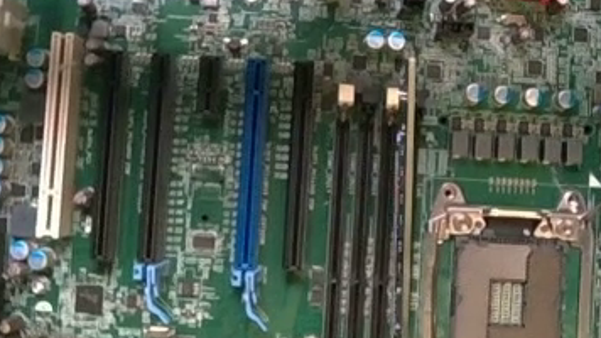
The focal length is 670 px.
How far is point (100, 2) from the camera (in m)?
0.29
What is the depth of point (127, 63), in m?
0.29
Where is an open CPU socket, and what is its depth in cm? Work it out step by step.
Location: (507, 305)
Edge pixels: (421, 305), (591, 316)
Apparent span = sqrt((591 - 421)**2 + (316 - 305)**2) = 170 px
Real span ~ 7.7 cm
Distance from the camera = focal length * real span / apparent span = 670 * 7.7 / 170 = 30.3 cm
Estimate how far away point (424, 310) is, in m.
0.29
